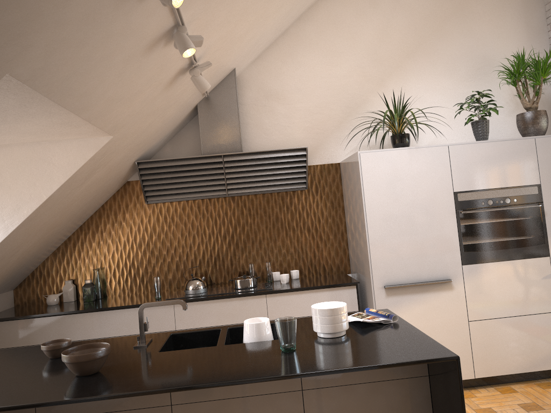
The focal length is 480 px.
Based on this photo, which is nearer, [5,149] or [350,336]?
[350,336]

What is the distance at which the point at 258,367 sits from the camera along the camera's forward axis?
2.01 meters

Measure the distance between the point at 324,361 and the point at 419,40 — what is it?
12.3ft

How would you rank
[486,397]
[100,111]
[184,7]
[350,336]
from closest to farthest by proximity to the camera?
1. [350,336]
2. [184,7]
3. [100,111]
4. [486,397]

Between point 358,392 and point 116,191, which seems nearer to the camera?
point 358,392

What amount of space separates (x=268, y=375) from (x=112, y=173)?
2607mm

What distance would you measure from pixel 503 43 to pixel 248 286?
351 cm

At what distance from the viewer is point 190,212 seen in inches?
179

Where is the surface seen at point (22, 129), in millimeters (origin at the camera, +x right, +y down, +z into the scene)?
(-1511, -337, 2846)

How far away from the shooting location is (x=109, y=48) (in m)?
2.32

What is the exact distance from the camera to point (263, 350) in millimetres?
2247

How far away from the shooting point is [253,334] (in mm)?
2515

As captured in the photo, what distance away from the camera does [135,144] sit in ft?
12.6

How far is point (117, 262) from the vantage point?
4485 millimetres

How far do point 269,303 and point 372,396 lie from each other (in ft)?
5.88

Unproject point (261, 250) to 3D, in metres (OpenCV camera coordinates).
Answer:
(-0.13, 0.62, 4.56)

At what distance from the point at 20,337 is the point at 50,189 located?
141 cm

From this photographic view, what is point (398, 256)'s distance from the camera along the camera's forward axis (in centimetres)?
384

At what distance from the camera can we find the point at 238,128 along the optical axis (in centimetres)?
432

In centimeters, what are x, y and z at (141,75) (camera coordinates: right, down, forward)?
(-81, -67, 287)

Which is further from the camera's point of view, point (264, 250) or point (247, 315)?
point (264, 250)

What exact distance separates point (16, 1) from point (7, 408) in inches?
58.5

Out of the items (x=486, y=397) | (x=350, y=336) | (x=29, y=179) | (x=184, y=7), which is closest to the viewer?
(x=350, y=336)
